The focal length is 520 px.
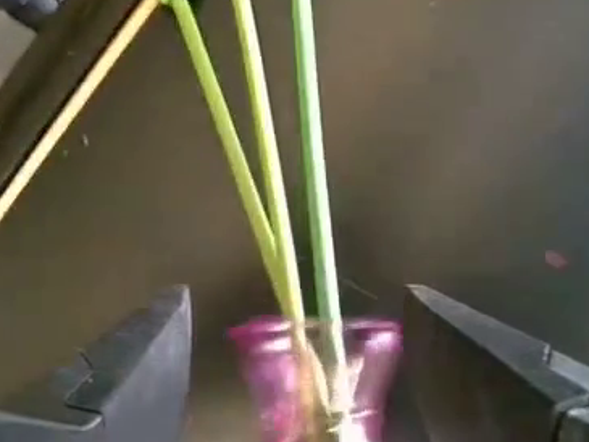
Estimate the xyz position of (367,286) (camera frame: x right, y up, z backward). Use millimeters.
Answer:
(19, -17, -142)

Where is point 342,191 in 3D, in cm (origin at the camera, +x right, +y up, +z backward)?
(1.3, 0.8, -14.4)

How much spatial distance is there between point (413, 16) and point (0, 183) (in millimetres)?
129

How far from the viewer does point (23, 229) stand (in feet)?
0.489

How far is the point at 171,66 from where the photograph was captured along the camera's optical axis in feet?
0.491

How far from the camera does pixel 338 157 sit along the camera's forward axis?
0.145 m

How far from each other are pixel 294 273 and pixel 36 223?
0.078m

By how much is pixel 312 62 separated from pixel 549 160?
0.068 metres

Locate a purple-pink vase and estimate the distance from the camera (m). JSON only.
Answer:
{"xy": [273, 371], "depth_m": 0.137}

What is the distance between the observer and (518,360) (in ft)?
0.244

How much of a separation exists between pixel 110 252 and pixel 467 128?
0.104 m

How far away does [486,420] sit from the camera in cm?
7.7

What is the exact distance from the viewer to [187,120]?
0.486ft

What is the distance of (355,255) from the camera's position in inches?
5.63

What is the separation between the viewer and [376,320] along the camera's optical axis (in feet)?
0.464
